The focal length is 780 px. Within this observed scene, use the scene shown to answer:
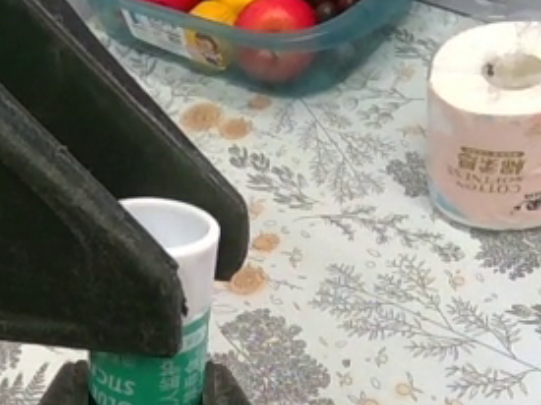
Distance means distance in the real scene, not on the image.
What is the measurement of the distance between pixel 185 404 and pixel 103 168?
0.133 feet

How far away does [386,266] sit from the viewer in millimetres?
579

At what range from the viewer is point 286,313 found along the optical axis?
1.841 ft

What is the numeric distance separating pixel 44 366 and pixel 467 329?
30.1cm

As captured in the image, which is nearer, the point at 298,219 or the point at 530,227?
the point at 530,227

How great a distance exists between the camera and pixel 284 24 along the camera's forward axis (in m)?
0.692

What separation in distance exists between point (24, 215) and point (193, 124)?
0.632 metres

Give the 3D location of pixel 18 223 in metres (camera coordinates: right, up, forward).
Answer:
(-0.034, -0.003, 0.101)

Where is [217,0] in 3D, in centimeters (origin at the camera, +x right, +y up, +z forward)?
(-5.4, 19.5, 77.7)

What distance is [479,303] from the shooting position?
0.547 m

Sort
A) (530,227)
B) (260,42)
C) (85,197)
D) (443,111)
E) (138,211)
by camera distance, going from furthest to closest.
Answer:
(260,42)
(530,227)
(443,111)
(138,211)
(85,197)

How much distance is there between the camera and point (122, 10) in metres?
0.763

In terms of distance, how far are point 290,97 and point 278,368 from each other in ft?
0.959

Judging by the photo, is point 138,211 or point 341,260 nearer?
point 138,211

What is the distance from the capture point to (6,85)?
0.125 meters

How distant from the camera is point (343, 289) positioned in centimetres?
56.9

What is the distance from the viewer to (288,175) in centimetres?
66.0

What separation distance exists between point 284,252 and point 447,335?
0.138 meters

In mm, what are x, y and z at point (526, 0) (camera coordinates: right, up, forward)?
(228, 180, 760)

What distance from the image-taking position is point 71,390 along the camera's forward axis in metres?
0.122

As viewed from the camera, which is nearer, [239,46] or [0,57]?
[0,57]

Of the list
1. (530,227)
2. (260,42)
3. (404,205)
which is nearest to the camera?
(530,227)

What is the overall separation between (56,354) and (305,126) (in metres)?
0.297
